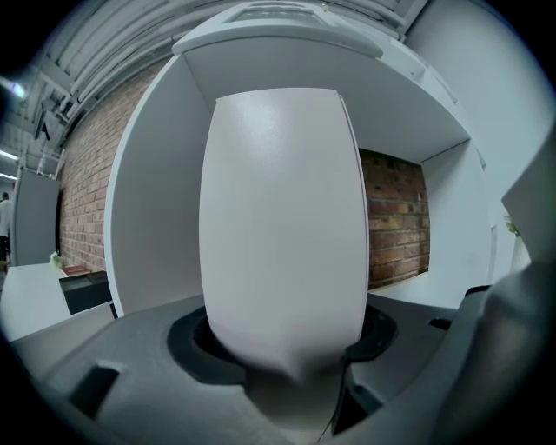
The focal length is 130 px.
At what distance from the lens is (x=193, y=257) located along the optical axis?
338 millimetres

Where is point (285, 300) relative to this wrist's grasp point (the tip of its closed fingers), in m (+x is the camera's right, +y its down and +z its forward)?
(-0.007, -0.019, -0.056)

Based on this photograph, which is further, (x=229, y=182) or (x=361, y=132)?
(x=361, y=132)

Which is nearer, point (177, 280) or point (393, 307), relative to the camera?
point (393, 307)

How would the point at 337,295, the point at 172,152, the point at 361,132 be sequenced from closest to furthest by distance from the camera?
the point at 337,295
the point at 361,132
the point at 172,152

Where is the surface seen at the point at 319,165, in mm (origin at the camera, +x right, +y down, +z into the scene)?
(17, -26, 55)

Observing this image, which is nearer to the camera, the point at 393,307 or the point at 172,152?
the point at 393,307

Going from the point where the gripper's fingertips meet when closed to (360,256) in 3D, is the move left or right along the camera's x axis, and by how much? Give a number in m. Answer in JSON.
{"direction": "right", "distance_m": 0.028}

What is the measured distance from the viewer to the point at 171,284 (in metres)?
0.33

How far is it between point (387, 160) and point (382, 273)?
43.1cm

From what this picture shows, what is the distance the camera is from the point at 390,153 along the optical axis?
1.085 ft

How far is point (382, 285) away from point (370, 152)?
0.49m

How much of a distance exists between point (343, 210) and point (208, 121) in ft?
1.00

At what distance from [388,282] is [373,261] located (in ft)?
0.40

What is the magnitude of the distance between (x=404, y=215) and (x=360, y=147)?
0.32 meters

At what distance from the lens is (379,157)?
406 millimetres

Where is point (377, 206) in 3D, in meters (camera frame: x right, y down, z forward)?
(0.328, -0.058, 0.396)

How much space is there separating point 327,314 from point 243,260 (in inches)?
1.84

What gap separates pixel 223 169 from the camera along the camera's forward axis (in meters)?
0.06

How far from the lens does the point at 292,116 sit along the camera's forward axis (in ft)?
0.18

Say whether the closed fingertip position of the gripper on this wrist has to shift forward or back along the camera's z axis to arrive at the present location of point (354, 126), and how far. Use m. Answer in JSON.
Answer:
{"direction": "forward", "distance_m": 0.139}

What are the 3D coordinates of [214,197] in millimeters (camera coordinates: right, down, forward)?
(-32, -12, 57)

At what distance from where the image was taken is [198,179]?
0.35 metres

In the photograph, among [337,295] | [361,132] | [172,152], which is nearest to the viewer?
[337,295]

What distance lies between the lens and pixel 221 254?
0.181 feet

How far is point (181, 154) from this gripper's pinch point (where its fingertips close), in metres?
0.50

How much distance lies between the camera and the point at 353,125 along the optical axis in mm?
247
